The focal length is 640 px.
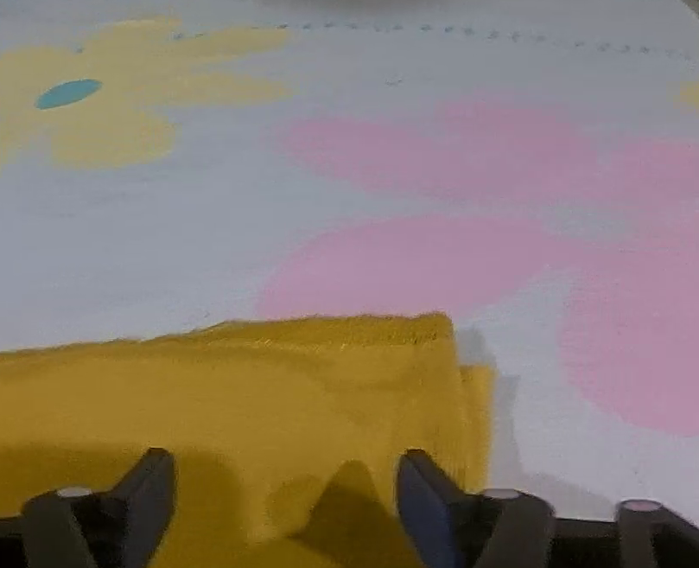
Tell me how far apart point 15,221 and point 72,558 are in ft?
0.934

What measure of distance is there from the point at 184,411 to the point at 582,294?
15.8 centimetres

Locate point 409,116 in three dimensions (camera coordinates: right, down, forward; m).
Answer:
(0.034, -0.093, 0.349)

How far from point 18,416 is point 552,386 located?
18.8 centimetres

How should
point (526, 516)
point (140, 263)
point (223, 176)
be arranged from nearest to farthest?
1. point (526, 516)
2. point (140, 263)
3. point (223, 176)

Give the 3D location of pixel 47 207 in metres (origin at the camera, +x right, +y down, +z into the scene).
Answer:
(-0.158, -0.042, 0.313)

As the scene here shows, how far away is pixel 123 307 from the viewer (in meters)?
0.257

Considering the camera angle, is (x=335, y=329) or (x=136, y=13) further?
(x=136, y=13)

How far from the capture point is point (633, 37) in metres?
0.426

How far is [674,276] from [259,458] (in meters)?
0.187

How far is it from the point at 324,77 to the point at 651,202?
0.688 feet

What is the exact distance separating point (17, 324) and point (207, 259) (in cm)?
8.9

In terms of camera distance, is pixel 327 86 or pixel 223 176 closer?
pixel 223 176

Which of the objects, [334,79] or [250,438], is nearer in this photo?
[250,438]

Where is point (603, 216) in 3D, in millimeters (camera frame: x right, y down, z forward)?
(118, -32, 282)

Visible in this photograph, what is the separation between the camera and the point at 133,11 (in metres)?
0.510

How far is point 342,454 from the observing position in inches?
7.19

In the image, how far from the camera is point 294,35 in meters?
0.439

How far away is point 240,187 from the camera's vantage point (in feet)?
1.020

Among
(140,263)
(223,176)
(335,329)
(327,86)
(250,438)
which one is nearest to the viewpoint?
(250,438)

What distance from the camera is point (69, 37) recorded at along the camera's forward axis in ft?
1.588

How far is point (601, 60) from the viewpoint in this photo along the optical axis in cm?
39.7

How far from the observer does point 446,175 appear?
0.308m
